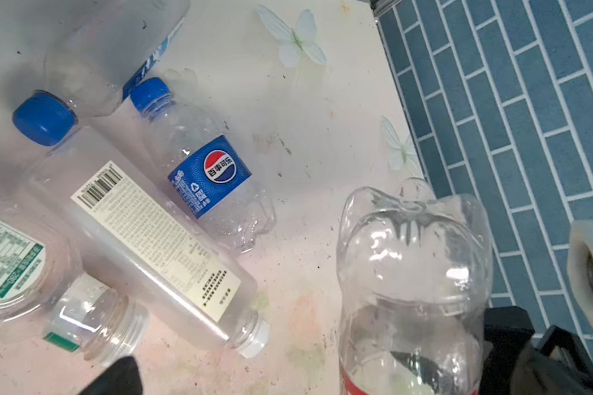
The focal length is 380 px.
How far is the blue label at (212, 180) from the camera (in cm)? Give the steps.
Physical size ≈ 4.1 cm
Edge pixels: (193, 154), (224, 196)
Size in the image = √((224 − 193)² + (196 − 154)²) = 52 px
Depth = focal length × physical size / size in the image = 380 × 4.1 / 52 = 30.0 cm
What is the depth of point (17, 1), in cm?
30.1
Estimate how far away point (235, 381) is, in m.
0.331
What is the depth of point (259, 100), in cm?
44.2
